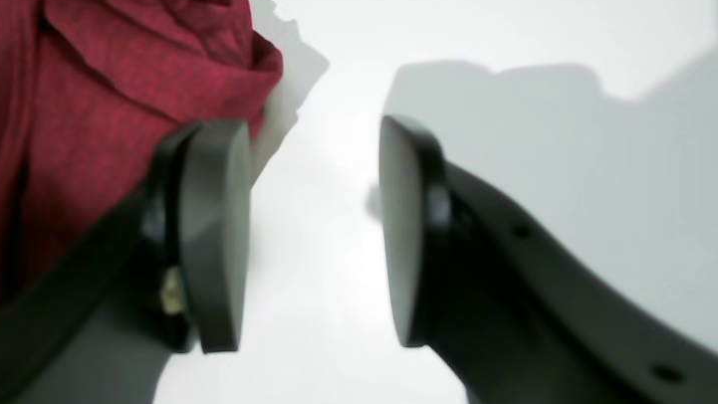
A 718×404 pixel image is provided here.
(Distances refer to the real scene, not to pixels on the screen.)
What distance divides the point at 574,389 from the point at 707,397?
0.013 m

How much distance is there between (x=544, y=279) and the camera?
0.073 metres

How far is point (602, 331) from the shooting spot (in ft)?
0.209

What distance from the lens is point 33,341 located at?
62mm

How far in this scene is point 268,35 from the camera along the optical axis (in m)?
0.212

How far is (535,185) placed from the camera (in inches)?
7.38

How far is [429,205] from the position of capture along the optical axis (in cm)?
8.8

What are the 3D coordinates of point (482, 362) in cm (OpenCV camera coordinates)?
(1.8, 2.4, 8.6)

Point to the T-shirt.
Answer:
(46, 5)

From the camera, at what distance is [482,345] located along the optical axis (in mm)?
85

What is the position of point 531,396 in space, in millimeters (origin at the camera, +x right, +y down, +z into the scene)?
(22, 25, 73)

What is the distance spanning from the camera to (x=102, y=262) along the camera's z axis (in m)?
0.077
